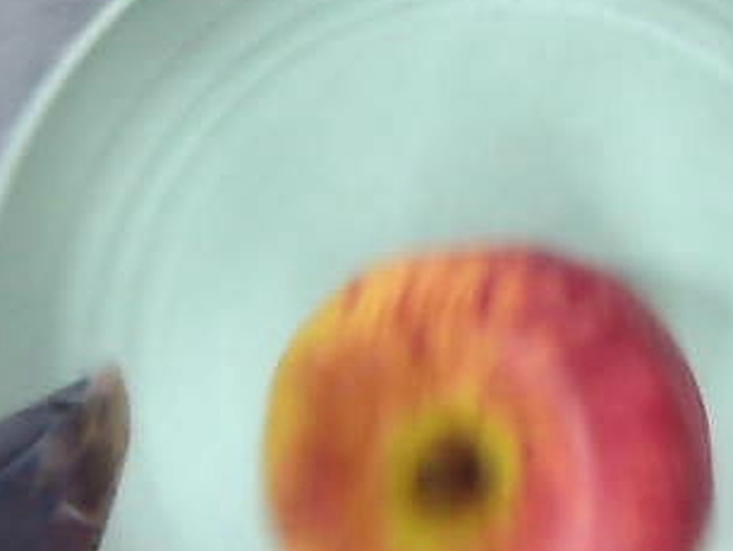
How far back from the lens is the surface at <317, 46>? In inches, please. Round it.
approx. 10 in
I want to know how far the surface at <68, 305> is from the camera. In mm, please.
approx. 239 mm
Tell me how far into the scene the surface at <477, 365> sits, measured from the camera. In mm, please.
approx. 149 mm
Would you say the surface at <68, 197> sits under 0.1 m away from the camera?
no
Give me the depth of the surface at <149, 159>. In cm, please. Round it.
approx. 25 cm
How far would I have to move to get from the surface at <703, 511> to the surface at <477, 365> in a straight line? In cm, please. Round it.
approx. 4 cm
